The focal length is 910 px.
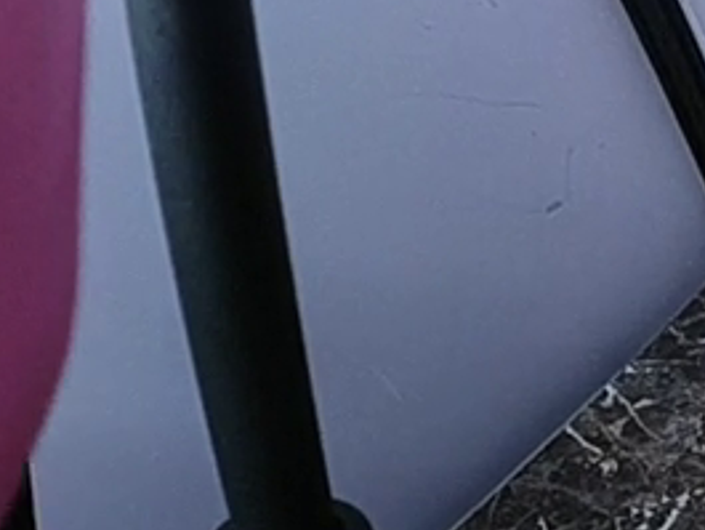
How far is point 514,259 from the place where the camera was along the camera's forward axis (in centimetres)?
65.0

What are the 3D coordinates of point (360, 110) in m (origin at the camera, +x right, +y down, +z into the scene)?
(0.005, -0.099, 0.582)

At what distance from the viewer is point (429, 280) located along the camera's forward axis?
0.625 meters

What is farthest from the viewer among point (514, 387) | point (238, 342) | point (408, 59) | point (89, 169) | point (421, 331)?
point (514, 387)

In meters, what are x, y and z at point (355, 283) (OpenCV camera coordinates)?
(0.002, 0.012, 0.602)

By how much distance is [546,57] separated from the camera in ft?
2.076

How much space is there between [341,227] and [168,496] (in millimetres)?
209

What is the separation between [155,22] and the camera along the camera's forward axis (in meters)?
0.075

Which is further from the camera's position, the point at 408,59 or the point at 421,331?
the point at 421,331

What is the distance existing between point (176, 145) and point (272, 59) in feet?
1.601

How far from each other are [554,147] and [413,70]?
12.8 centimetres

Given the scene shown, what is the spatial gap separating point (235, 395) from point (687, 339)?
0.596 m

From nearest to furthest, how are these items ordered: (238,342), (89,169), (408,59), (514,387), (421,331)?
(238,342), (89,169), (408,59), (421,331), (514,387)

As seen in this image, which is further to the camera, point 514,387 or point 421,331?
point 514,387

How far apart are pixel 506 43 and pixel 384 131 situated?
0.368ft

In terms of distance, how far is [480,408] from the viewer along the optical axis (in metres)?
0.662

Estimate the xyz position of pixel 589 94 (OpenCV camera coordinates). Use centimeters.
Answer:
(17.5, -12.6, 65.3)

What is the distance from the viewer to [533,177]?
25.37 inches

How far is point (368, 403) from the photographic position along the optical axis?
24.50 inches

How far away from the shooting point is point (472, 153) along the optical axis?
62.1cm

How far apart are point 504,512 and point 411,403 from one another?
0.336ft

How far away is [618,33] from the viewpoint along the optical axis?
655 mm
